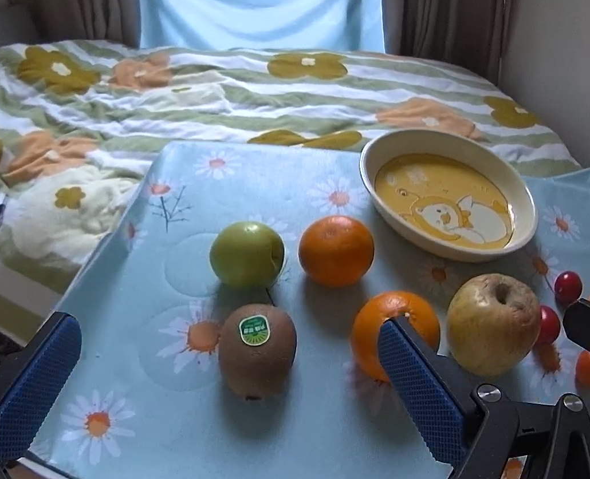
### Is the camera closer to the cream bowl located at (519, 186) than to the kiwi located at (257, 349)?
no

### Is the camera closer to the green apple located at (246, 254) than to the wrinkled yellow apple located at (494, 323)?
no

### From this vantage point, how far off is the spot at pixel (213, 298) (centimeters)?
I'd estimate 26.5 centimeters.

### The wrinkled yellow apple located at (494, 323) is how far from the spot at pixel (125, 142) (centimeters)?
That's roughly 84.4 centimeters.

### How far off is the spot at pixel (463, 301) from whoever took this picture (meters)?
I'd say 0.213 meters.

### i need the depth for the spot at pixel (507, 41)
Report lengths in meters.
Depth: 1.134 meters.

